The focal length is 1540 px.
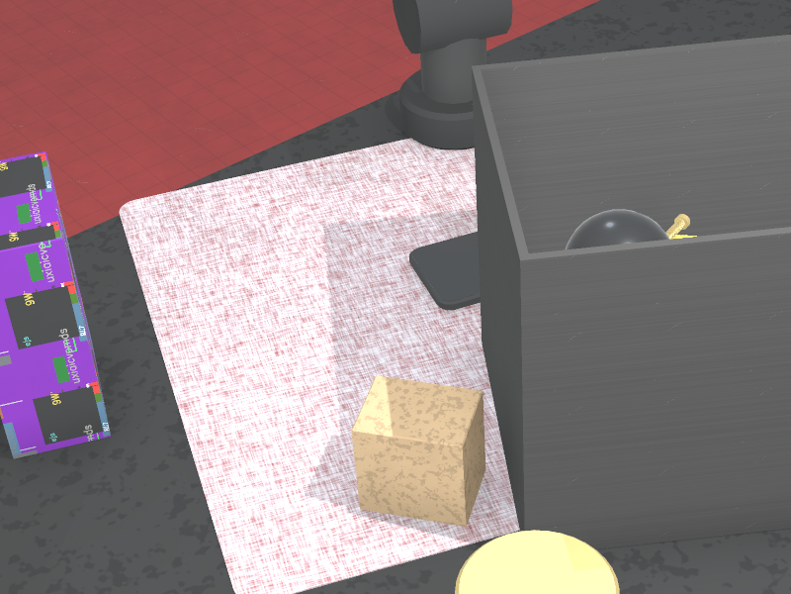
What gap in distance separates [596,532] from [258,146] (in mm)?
1625

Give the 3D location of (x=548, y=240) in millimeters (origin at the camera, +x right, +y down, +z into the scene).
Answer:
(101, -38, 1015)

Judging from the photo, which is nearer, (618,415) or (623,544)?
(618,415)

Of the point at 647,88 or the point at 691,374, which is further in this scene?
the point at 647,88

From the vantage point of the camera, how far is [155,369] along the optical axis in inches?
42.22

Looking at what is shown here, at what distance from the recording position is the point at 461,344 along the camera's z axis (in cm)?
107.2

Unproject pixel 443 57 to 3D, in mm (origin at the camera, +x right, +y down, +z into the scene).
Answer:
(39, -192, 1234)

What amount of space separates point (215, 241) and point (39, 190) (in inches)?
9.51

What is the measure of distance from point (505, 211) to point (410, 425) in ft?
0.517

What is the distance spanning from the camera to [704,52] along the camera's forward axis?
93.8 cm

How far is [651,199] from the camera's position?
1.002 metres

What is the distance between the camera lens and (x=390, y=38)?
8.863 ft

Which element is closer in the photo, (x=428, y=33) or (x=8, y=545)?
(x=8, y=545)

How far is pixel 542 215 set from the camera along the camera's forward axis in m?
1.002

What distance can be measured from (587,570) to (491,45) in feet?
6.550

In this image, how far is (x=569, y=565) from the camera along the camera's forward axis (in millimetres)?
750

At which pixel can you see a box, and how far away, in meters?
(419,449), 0.904 meters

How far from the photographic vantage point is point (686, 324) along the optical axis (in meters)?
0.813
